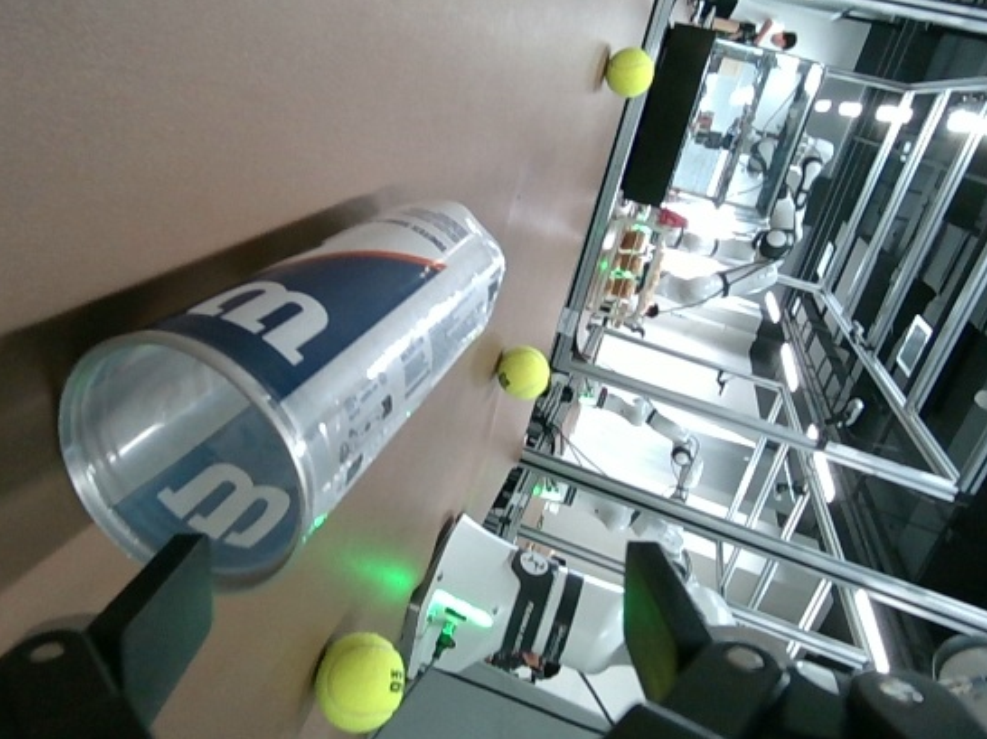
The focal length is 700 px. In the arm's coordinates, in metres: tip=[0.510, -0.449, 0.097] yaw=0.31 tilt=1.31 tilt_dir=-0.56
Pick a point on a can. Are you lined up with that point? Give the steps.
Can: pixel (226, 423)
Where the gripper would land if it went straight down: (83, 441)
Error right in the image ~ 0.025 m
Error up in the image ~ -0.017 m, after correcting for the viewing angle (in raw pixels, the point is above the landing spot)
Image right, in the arm's axes = (cos(yaw), sin(yaw)) = (cos(0.31), sin(0.31)) = (0.952, 0.305)
Image up, in the arm's axes = (-sin(yaw), cos(yaw)) = (-0.305, 0.952)
Move = error right * image right + error up * image up = 0.025 * (0.952, 0.305) + (-0.017) * (-0.305, 0.952) = (0.029, -0.009) m
Goal = tip + move = (0.510, -0.449) + (0.029, -0.009) = (0.539, -0.458) m
Length of the move = sqrt(0.029**2 + (-0.009)**2) = 0.030 m
Lined up (within 0.02 m)? 0.030 >= 0.02, so no
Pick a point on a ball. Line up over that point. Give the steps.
Ball: pixel (358, 685)
Where the gripper would land if it went straight down: (83, 441)
Error right in the image ~ 0.013 m
Error up in the image ~ -0.385 m
Image right, in the arm's axes = (cos(yaw), sin(yaw)) = (cos(0.31), sin(0.31)) = (0.952, 0.305)
Image up, in the arm's axes = (-sin(yaw), cos(yaw)) = (-0.305, 0.952)
Move = error right * image right + error up * image up = 0.013 * (0.952, 0.305) + (-0.385) * (-0.305, 0.952) = (0.130, -0.363) m
Goal = tip + move = (0.510, -0.449) + (0.130, -0.363) = (0.640, -0.812) m
Length of the move = sqrt(0.130**2 + (-0.363)**2) = 0.386 m
Lined up before the move (within 0.02 m)? 0.386 >= 0.02, so no
